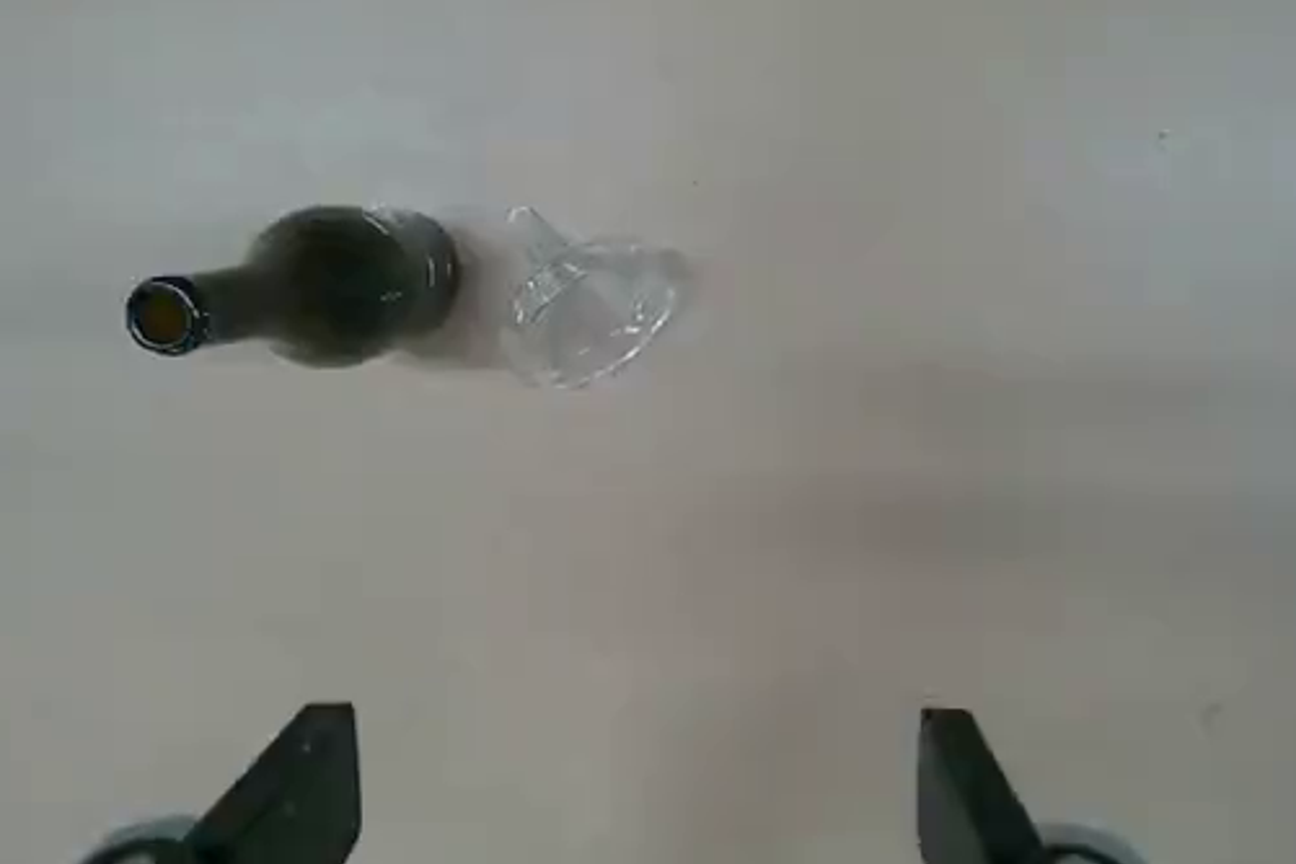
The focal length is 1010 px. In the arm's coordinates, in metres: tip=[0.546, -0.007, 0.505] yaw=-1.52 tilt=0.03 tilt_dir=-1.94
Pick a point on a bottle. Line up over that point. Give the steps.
Bottle: at (334, 285)
Where the gripper would land: (679, 373)
Gap right in the image ≈ -0.163 m
Gap up in the image ≈ 0.061 m
Image right, in the arm's axes = (cos(yaw), sin(yaw)) = (cos(-1.52), sin(-1.52)) = (0.051, -0.999)
Image up, in the arm's axes = (-sin(yaw), cos(yaw)) = (0.999, 0.051)
Move = gap right × image right + gap up × image up = -0.163 × (0.051, -0.999) + 0.061 × (0.999, 0.051) = (0.053, 0.166) m
Goal = tip + move = (0.546, -0.007) + (0.053, 0.166) = (0.599, 0.159) m
Length of the move = √(0.053² + 0.166²) = 0.174 m
Lined up before the move (within 0.02 m)? 0.174 ≥ 0.02, so no
